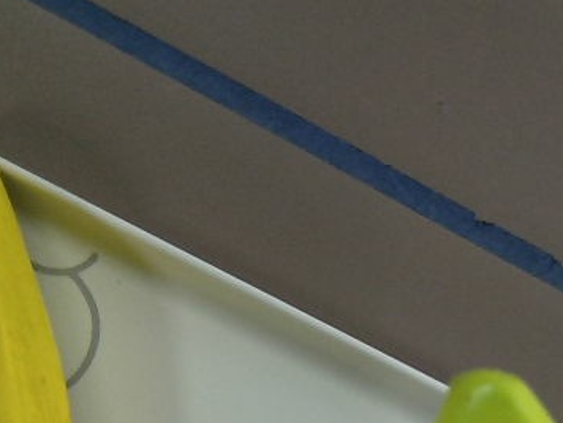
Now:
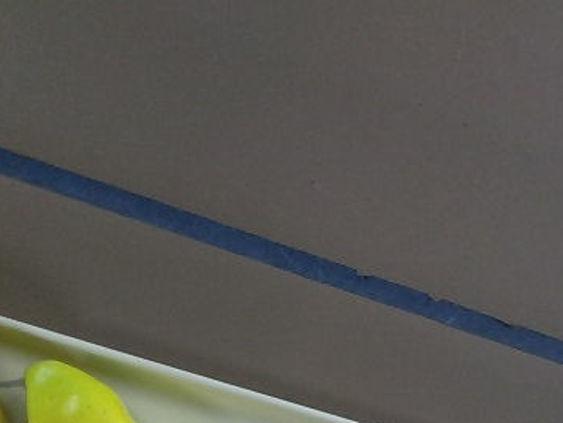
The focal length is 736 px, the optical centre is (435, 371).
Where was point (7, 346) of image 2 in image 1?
[62, 228]
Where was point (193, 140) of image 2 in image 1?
[315, 33]
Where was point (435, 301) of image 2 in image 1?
[561, 266]
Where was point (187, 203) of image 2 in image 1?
[295, 103]
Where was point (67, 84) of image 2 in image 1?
out of view
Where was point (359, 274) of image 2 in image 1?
[478, 219]
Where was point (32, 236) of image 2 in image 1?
[114, 110]
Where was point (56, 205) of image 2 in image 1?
[147, 79]
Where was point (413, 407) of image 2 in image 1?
hidden
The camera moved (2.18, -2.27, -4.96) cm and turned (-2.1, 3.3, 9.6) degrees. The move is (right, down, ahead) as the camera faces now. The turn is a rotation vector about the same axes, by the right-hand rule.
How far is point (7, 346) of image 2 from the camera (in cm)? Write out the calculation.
Match in image 1: (62, 228)
Lens distortion: small
With the camera's turn undone = (62, 228) rotated by (2.1, -3.3, -9.6) degrees = (-17, 265)
Shift in y = 265 - 346 = -81 px
Pixels from centre = 265 - 371 = -106 px
Depth = (focal length * move down - pixels from centre * move ahead) / shift = (736 * (-2.27) - (-106) * (-4.96)) / (-81) = (-1670.72 - 525.76) / (-81) = -2196.48 / (-81) = 27.1 cm
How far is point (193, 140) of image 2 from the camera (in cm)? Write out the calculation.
Match in image 1: (315, 33)
Lens distortion: small
With the camera's turn undone = (315, 33) rotated by (2.1, -3.3, -9.6) degrees = (210, 24)
Shift in y = 24 - 140 = -116 px
Pixels from centre = 24 - 371 = -347 px
Depth = (focal length * move down - pixels from centre * move ahead) / shift = (736 * (-2.27) - (-347) * (-4.96)) / (-116) = (-1670.72 - 1721.12) / (-116) = -3391.84 / (-116) = 29.2 cm
